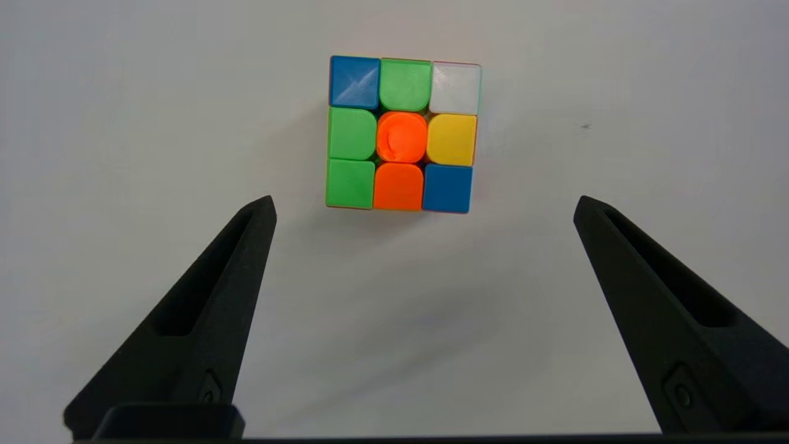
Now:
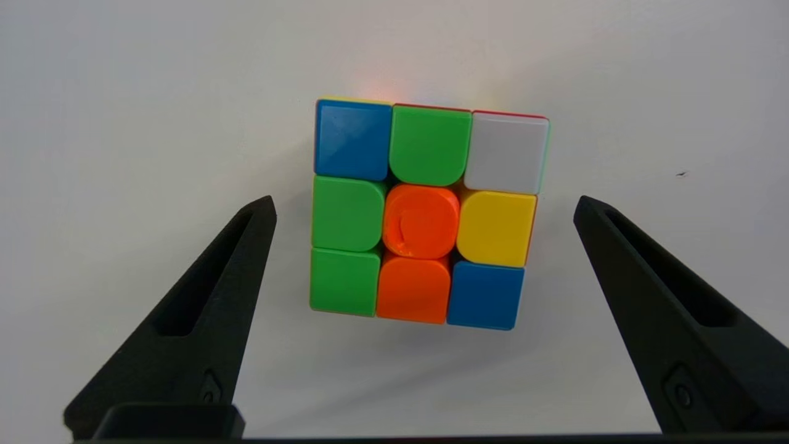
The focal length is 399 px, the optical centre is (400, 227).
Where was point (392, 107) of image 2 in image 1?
[380, 60]
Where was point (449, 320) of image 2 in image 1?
[423, 207]
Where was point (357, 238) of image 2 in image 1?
[359, 150]
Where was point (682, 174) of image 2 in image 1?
[586, 125]
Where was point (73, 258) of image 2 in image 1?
[115, 213]
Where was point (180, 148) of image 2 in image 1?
[209, 118]
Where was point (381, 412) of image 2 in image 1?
[373, 333]
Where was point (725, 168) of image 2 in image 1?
[615, 120]
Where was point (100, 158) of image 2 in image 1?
[143, 128]
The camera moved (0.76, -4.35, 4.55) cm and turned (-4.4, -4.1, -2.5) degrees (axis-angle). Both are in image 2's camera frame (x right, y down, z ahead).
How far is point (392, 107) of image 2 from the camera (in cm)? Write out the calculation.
Match in image 1: (380, 60)
Lens distortion: small
With the camera's turn undone = (380, 60) rotated by (4.4, 4.1, 2.5) degrees = (417, 23)
Disparity in y = 23 - 107 = -84 px
Pixels from centre = 23 - 227 = -204 px
Depth = (focal length × move down - pixels from centre × move ahead) / disparity = (399 × (-4.35) - (-204) × 4.55) / (-84) = (-1735.65 - (-928.2)) / (-84) = -807.45 / (-84) = 9.6 cm
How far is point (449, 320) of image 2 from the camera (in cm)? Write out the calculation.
Match in image 1: (423, 207)
Lens distortion: small
With the camera's turn undone = (423, 207) rotated by (4.4, 4.1, 2.5) degrees = (454, 178)
Disparity in y = 178 - 320 = -142 px
Pixels from centre = 178 - 227 = -49 px
Depth = (focal length × move down - pixels from centre × move ahead) / disparity = (399 × (-4.35) - (-49) × 4.55) / (-142) = (-1735.65 - (-222.95)) / (-142) = -1512.7 / (-142) = 10.7 cm
